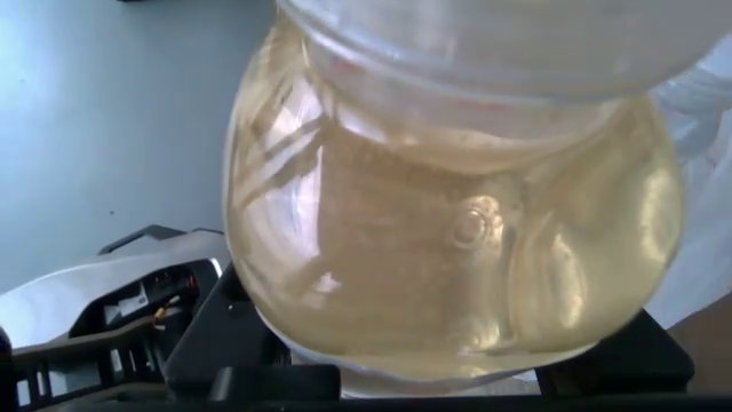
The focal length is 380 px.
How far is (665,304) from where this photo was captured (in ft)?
0.706

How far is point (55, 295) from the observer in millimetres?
768

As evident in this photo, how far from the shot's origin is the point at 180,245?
2.696 feet

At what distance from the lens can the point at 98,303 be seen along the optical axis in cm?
77.3

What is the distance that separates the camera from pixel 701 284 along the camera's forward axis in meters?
0.213

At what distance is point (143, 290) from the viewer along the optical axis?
0.792m

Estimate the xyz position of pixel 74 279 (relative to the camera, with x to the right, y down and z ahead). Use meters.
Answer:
(-0.610, 0.158, 0.780)

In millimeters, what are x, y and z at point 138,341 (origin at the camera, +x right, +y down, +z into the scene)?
(-448, 270, 735)

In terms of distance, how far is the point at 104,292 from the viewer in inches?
30.67

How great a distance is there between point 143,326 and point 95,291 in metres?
0.138

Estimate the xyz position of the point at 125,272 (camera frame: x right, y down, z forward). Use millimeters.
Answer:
(-512, 145, 792)

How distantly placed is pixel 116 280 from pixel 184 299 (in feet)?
0.496

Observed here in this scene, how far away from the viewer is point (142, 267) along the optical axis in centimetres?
79.9

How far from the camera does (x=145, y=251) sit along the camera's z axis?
0.817m

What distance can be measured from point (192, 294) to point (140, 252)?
0.520 ft

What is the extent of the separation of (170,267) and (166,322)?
0.381 ft
